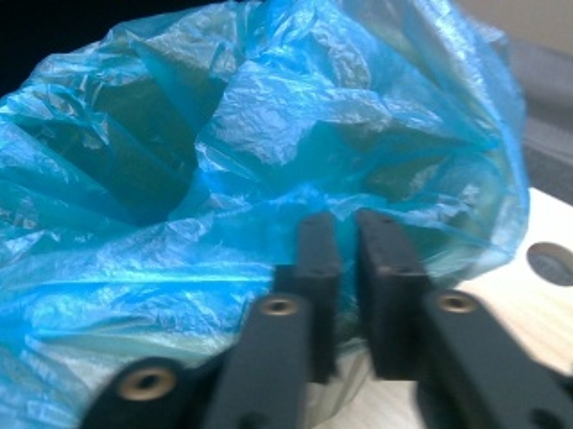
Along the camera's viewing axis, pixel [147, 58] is 208 millimetres out.
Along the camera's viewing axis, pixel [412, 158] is 140 millimetres out.
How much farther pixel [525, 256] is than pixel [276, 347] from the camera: 290 millimetres.
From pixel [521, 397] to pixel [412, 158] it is 104 millimetres.
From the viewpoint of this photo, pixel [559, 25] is 1246 millimetres away.
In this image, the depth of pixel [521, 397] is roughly 47 millimetres.
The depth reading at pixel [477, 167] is 126 millimetres.
